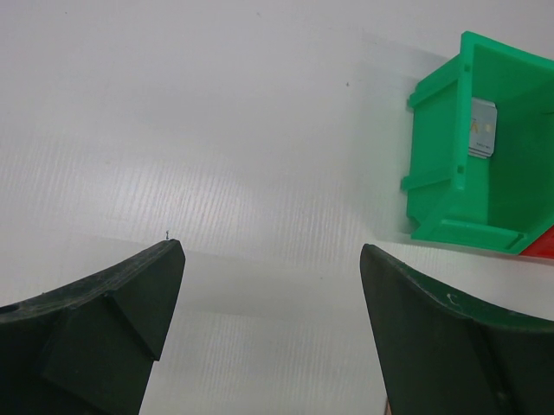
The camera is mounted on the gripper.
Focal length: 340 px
the green bin located at (493, 202) left/right from fingers (centimeters; use signs: + is right) ... 23
distance camera to the green bin located at (493, 202) (centimeters) ... 36
